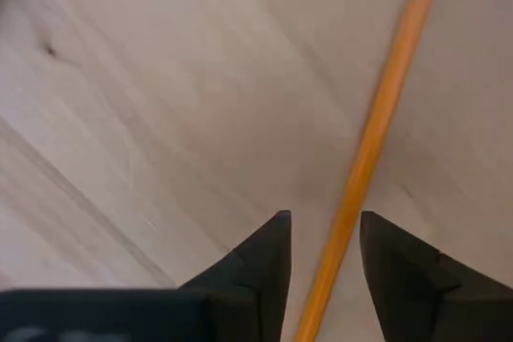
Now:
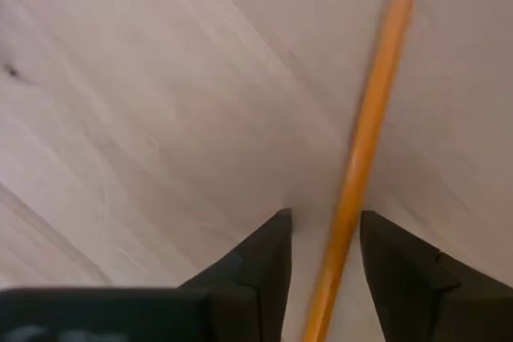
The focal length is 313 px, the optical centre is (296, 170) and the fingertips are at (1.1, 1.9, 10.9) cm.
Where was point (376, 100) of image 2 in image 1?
[388, 94]
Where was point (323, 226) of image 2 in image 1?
[328, 210]
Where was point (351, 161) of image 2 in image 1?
[359, 153]
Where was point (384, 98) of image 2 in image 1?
[397, 95]
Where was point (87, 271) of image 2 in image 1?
[113, 236]
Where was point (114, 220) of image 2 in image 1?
[137, 190]
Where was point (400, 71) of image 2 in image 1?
[413, 68]
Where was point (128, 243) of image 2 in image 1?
[148, 212]
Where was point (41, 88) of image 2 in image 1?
[75, 65]
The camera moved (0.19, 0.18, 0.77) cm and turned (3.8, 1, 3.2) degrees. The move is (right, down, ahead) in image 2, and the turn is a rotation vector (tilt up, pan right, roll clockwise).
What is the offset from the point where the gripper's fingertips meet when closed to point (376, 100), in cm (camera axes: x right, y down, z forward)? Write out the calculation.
Match in image 1: (388, 94)
Lens distortion: small
With the camera's turn undone = (388, 94) rotated by (-3.8, -1, -3.2) degrees = (377, 111)
Shift in y = 111 − 100 = 11 px
Pixels from centre = 111 − 170 = -59 px
Depth = (focal length × move down − pixels from centre × move ahead) / shift = (313 × 0.18 − (-59) × 0.77) / 11 = (56.34 − (-45.43)) / 11 = 101.77 / 11 = 9.3 cm
Right of the camera = (x − centre x) × depth / focal length = (376 − 296) × 9.3 / 313 = 2.4 cm
Down from the camera = (y − centre y) × depth / focal length = (100 − 170) × 9.3 / 313 = -2.1 cm
From the fingertips = (right, down, depth) − fingertips = (2.4, -2.1, 9.3) − (1.1, 1.9, 10.9) = (1.3, -4.0, -1.6) cm
Is that point where the fingertips would close? no
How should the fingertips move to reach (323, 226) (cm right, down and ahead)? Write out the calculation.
Match in image 1: (328, 210)
Lens distortion: small
With the camera's turn undone = (328, 210) rotated by (-3.8, -1, -3.2) degrees = (326, 229)
Shift in x = 326 − 323 = 3 px, too small to triangulate
Estimated depth ≈ 10.7 cm
Right of the camera = (x − centre x) × depth / focal length = (323 − 296) × 10.7 / 313 = 0.9 cm
Down from the camera = (y − centre y) × depth / focal length = (226 − 170) × 10.7 / 313 = 1.9 cm
From the fingertips = (right, down, depth) − fingertips = (0.9, 1.9, 10.7) − (1.1, 1.9, 10.9) = (-0.2, 0.0, -0.2) cm
Is that point where the fingertips would close? yes
